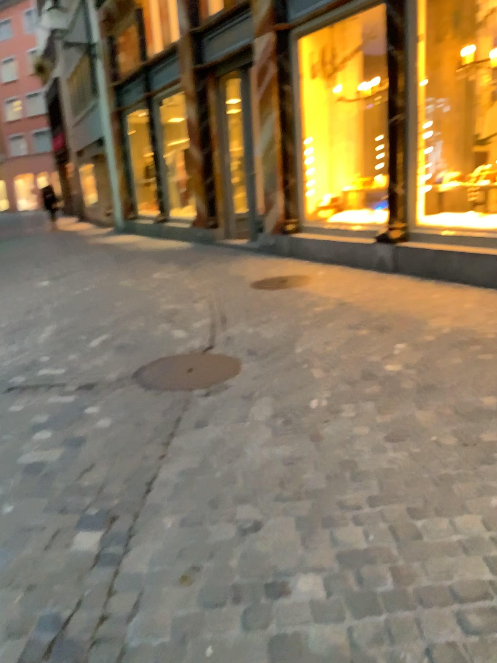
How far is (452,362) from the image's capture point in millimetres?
3385

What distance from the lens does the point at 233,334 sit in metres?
4.47

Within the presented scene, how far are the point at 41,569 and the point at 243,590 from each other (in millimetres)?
702

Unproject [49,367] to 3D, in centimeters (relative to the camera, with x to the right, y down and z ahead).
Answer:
(-140, 31, 390)

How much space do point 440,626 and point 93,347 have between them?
3.35 meters

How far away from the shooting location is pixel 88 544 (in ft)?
6.57

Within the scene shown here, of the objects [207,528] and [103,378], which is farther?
[103,378]

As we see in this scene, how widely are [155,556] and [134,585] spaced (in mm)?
142

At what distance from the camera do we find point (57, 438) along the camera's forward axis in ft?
9.31

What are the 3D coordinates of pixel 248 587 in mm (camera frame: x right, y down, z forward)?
(4, 825, 1731)

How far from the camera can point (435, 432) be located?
2564 mm

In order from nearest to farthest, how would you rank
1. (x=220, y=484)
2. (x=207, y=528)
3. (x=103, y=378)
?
(x=207, y=528) → (x=220, y=484) → (x=103, y=378)

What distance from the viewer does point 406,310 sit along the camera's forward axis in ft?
15.0

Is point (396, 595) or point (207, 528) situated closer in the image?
point (396, 595)

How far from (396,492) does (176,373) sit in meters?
1.92

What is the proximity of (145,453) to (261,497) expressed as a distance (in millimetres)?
707

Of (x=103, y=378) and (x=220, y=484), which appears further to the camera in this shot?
(x=103, y=378)

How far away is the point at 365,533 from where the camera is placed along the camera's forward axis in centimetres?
192

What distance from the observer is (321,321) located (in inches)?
179

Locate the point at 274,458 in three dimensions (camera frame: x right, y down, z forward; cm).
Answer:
(12, 61, 250)

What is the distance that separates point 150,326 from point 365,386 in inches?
87.9

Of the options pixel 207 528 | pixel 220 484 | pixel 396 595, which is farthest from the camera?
pixel 220 484

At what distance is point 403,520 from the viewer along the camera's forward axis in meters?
1.96
